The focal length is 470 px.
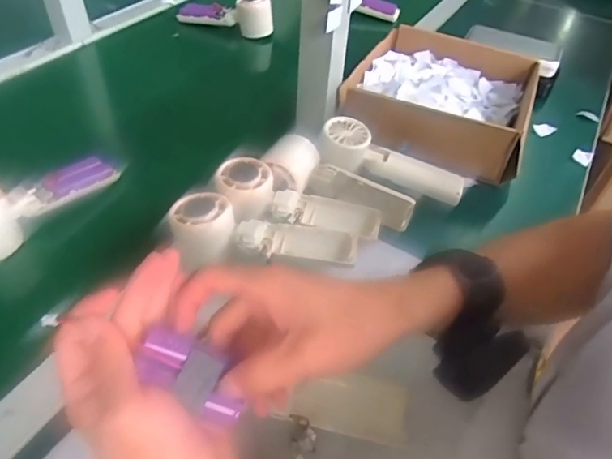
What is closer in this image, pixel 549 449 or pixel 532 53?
pixel 549 449

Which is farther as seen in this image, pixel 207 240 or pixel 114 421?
pixel 207 240

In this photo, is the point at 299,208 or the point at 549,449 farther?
the point at 299,208

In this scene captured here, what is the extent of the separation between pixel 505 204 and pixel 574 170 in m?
0.106

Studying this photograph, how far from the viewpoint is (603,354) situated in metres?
0.287

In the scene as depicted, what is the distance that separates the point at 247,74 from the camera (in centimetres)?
81.6

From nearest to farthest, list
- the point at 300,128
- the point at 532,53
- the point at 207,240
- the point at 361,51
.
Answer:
the point at 207,240, the point at 300,128, the point at 532,53, the point at 361,51

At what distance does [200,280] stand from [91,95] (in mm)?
619

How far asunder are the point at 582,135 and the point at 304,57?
0.404 meters

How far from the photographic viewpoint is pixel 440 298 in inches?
11.63

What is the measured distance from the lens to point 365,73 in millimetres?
604

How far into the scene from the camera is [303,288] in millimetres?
274

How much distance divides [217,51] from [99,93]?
0.676ft

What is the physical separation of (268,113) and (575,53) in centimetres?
67.9

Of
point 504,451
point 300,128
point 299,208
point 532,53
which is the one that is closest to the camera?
point 504,451

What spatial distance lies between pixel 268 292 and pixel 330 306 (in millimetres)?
37

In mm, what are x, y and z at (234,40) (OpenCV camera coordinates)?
(-118, -311, 782)

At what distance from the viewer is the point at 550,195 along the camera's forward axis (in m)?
0.561

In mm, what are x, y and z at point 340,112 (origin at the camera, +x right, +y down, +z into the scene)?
(39, -136, 549)

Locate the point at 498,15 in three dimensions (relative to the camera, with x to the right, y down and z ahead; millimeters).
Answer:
(405, -451, 1002)

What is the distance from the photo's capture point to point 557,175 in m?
0.572

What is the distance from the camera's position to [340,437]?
1.057ft

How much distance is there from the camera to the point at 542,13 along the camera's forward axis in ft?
3.287
